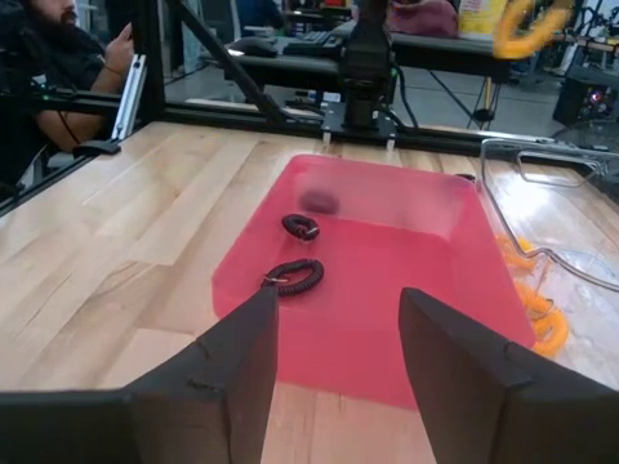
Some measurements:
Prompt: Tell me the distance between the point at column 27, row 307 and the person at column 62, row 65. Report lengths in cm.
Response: ~64.0 centimeters

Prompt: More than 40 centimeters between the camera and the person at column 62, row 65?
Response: yes

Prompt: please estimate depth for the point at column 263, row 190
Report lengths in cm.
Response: ~52.3 centimeters

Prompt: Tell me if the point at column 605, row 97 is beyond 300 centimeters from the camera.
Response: yes

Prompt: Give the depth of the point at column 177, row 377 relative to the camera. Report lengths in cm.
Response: ~6.1 centimeters

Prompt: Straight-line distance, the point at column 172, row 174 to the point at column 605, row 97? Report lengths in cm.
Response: ~435.8 centimeters

